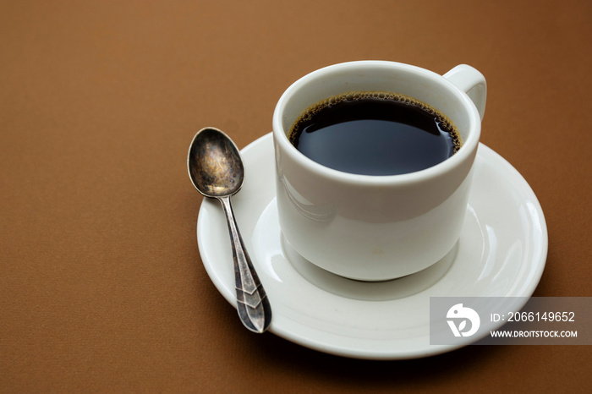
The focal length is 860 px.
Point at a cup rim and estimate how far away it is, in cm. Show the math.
Location: (377, 178)
Opposite edges: (272, 123), (479, 133)
Size in the image = √((479 − 272)² + (133 − 123)²) = 207 px
Actual size ≈ 7.8 cm
Depth = focal length × actual size / size in the image = 860 × 7.8 / 207 = 32.4 cm
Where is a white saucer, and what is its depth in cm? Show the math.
Location: (392, 303)
Opposite edges: (210, 272), (545, 259)
Size in the image = √((545 − 210)² + (272 − 259)²) = 335 px
Actual size ≈ 13.8 cm
Depth = focal length × actual size / size in the image = 860 × 13.8 / 335 = 35.4 cm
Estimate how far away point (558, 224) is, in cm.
39.9
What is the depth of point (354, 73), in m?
0.368
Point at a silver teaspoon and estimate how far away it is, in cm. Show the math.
Location: (222, 184)
Opposite edges: (205, 128), (261, 331)
Size in the image = √((261 − 205)² + (331 − 128)²) = 211 px
Actual size ≈ 9.7 cm
Depth = focal length × actual size / size in the image = 860 × 9.7 / 211 = 39.5 cm
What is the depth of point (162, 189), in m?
0.430
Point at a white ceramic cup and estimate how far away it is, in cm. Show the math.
Location: (370, 201)
Opposite edges: (322, 267), (457, 66)
Size in the image = √((457 − 322)² + (267 − 66)²) = 242 px
Actual size ≈ 9.4 cm
Depth = focal length × actual size / size in the image = 860 × 9.4 / 242 = 33.4 cm
